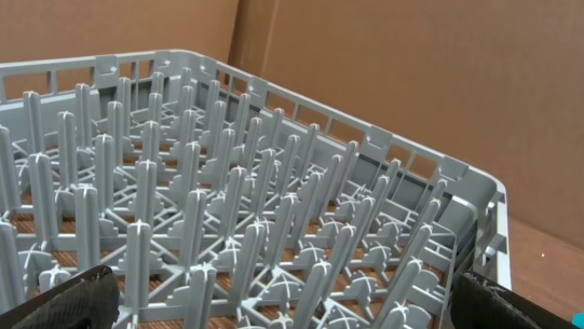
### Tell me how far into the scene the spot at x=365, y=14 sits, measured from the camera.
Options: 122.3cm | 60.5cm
60.5cm

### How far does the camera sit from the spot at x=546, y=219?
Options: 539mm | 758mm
539mm

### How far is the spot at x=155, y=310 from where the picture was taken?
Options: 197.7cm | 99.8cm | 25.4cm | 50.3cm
25.4cm

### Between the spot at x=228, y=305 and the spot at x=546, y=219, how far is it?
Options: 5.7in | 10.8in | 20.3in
20.3in

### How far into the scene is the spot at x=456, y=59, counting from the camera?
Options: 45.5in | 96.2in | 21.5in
21.5in

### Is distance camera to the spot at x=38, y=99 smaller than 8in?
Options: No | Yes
No

